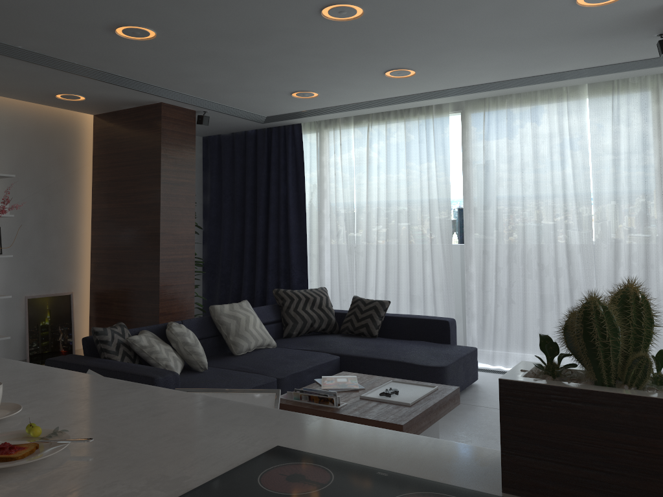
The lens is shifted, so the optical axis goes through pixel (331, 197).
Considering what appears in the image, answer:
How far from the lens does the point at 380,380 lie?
3540 mm

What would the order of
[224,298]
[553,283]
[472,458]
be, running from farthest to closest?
[224,298]
[553,283]
[472,458]

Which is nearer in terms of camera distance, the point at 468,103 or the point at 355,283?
the point at 468,103

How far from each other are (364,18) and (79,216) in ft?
13.2

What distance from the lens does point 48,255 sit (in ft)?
18.7

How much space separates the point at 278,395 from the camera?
195 cm

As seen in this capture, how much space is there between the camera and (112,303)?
18.8ft

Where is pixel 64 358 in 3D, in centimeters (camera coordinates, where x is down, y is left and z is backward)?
(99, 163, -350)

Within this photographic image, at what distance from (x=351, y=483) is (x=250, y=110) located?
16.9ft

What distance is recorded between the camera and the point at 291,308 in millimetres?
5340

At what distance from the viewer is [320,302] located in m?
5.47

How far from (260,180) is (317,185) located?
2.55 ft

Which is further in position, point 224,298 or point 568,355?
point 224,298

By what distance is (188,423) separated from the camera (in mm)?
1450

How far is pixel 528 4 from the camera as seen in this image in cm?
329

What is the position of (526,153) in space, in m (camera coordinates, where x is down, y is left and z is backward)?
(-0.41, -1.81, -5.32)

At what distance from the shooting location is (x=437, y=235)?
19.0 feet

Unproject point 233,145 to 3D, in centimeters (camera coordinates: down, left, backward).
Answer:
(-65, 123, -720)

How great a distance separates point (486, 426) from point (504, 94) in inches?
119

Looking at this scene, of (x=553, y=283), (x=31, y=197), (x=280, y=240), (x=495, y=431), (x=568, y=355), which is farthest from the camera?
(x=280, y=240)

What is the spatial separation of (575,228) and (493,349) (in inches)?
53.2

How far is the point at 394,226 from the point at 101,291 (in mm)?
3095
